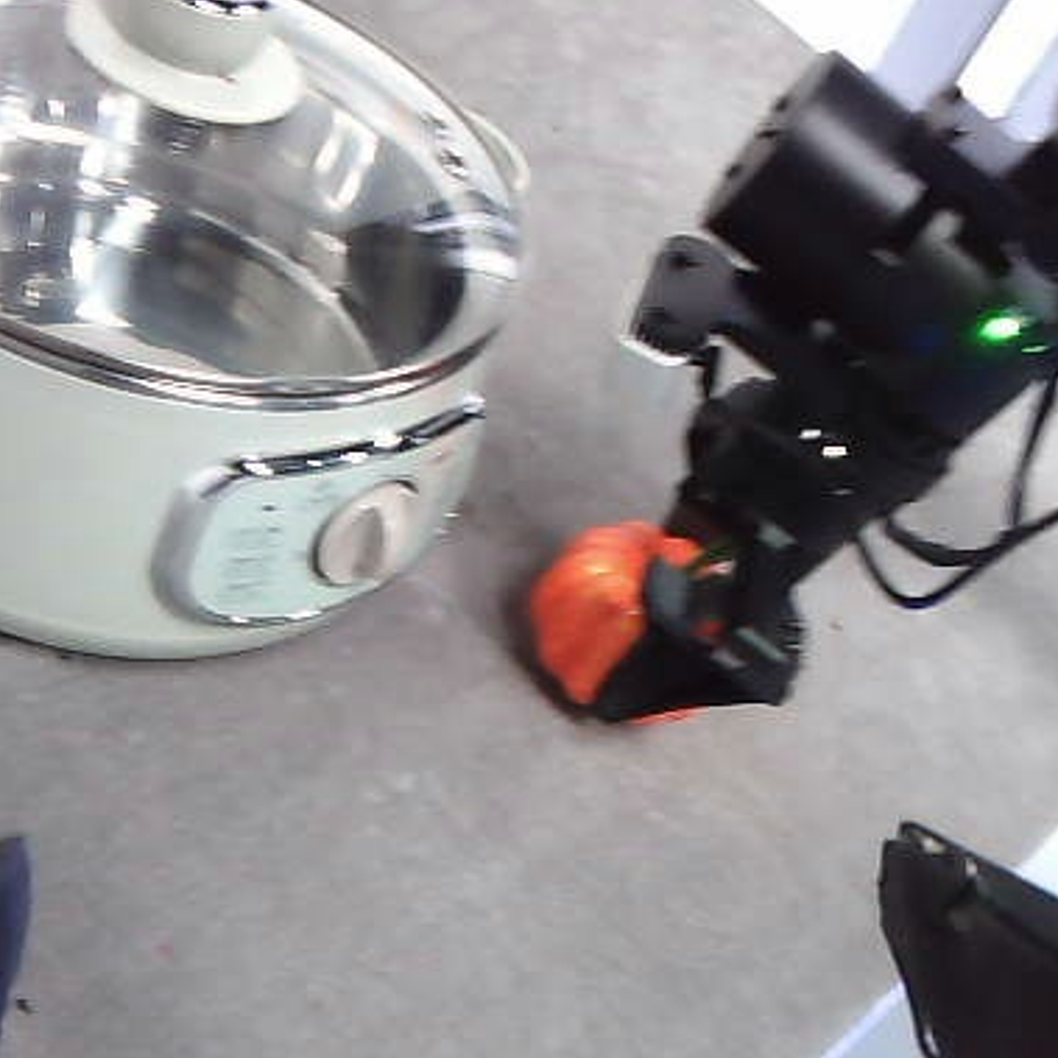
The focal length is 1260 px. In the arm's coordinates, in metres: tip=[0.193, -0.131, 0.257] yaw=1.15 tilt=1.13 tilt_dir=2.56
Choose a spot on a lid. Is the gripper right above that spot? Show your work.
Lid: at (90, 224)
Going straight down, the gripper lands: below the image
Gap right in the image ≈ -0.089 m
Gap up in the image ≈ 0.372 m
Image right, in the arm's axes = (cos(yaw), sin(yaw)) = (cos(1.15), sin(1.15)) = (0.408, 0.913)
Image up, in the arm's axes = (-sin(yaw), cos(yaw)) = (-0.913, 0.408)
Move = gap right × image right + gap up × image up = -0.089 × (0.408, 0.913) + 0.372 × (-0.913, 0.408) = (-0.376, 0.071) m
Target = tip + move = (0.193, -0.131) + (-0.376, 0.071) = (-0.183, -0.060) m
Distance to move = √((-0.376)² + 0.071²) = 0.383 m
Lined up (within 0.02 m)? 0.383 ≥ 0.02, so no
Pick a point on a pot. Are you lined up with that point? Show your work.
Pot: at (121, 294)
Going straight down, the gripper lands: below the image
Gap right in the image ≈ -0.074 m
Gap up in the image ≈ 0.372 m
Image right, in the arm's axes = (cos(yaw), sin(yaw)) = (cos(1.15), sin(1.15)) = (0.408, 0.913)
Image up, in the arm's axes = (-sin(yaw), cos(yaw)) = (-0.913, 0.408)
Move = gap right × image right + gap up × image up = -0.074 × (0.408, 0.913) + 0.372 × (-0.913, 0.408) = (-0.370, 0.084) m
Target = tip + move = (0.193, -0.131) + (-0.370, 0.084) = (-0.177, -0.047) m
Distance to move = √((-0.370)² + 0.084²) = 0.379 m
Lined up (within 0.02 m)? 0.379 ≥ 0.02, so no
